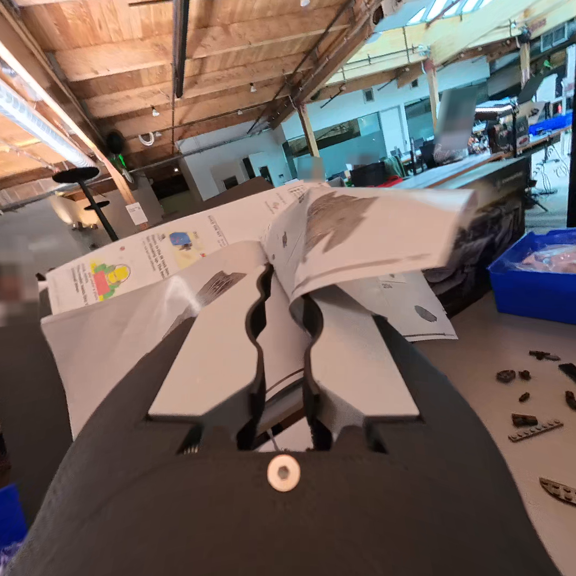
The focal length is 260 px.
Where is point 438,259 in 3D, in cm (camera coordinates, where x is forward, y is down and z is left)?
(7.4, -0.8, -4.2)

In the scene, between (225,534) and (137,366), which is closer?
(225,534)

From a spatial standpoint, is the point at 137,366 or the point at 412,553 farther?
the point at 137,366

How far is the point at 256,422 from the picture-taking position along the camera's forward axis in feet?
0.770

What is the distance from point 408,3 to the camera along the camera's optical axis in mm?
3287

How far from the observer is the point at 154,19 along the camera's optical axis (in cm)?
324.0

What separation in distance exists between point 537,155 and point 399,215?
516.6 centimetres

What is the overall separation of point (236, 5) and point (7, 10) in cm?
257.9

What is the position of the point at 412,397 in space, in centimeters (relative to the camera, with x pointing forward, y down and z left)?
(6.7, 2.8, -3.2)

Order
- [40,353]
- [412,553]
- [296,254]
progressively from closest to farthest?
[412,553]
[296,254]
[40,353]

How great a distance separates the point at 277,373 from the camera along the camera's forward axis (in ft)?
0.783

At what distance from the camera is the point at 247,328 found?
0.089 meters

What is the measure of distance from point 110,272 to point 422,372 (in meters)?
0.381

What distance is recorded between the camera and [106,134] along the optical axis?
4.911m

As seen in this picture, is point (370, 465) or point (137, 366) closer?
point (370, 465)

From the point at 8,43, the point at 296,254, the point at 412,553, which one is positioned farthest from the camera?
the point at 8,43

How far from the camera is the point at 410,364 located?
0.076 meters

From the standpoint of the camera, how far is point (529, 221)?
271.4cm

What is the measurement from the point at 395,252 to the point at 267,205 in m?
0.351

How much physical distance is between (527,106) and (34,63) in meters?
4.609

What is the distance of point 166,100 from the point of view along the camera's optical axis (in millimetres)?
4694

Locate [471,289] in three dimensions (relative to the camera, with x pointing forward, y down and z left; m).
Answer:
(0.583, 0.005, -0.404)

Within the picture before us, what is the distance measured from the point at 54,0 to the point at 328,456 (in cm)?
391.8
